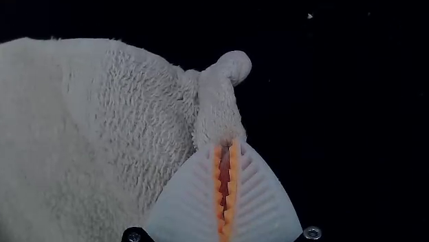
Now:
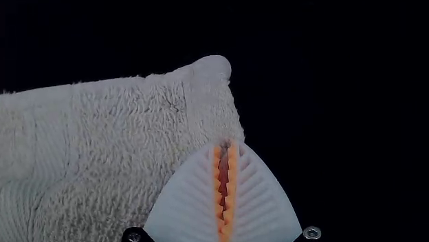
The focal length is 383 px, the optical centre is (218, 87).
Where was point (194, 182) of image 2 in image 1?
moved
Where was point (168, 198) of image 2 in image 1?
moved
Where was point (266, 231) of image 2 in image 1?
moved
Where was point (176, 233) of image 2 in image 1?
moved
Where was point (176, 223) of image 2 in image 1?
moved
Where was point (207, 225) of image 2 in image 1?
moved
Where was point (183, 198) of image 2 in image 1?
moved
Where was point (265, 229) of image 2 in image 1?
moved
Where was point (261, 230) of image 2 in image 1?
moved
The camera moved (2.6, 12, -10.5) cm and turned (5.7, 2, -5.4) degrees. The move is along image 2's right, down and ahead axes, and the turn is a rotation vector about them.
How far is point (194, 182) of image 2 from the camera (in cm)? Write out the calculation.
Same point in image 1: it moved, so can't triangulate
Estimated depth: about 10.8 cm
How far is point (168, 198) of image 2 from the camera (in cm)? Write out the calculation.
Same point in image 1: it moved, so can't triangulate
Estimated depth: about 10.3 cm
